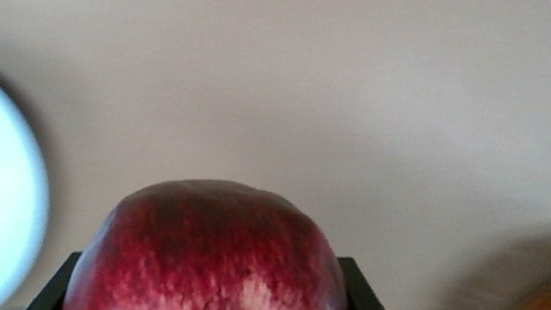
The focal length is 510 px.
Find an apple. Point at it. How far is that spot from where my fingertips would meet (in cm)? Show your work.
Where the fingertips would meet: at (212, 291), depth ~ 16.4 cm
Apple: at (206, 300), depth ~ 10.0 cm
Forward = object depth - fingertip depth = 10.0 - 16.4 = -6.4 cm
Right of the fingertips ~ 0.3 cm
Down from the fingertips ~ -2.3 cm
Total distance = sqrt(forward**2 + right**2 + down**2) = sqrt((-6.4)**2 + 0.3**2 + (-2.3)**2) = 6.8 cm
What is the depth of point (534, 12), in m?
0.364
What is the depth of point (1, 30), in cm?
32.6
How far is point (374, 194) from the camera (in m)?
0.367
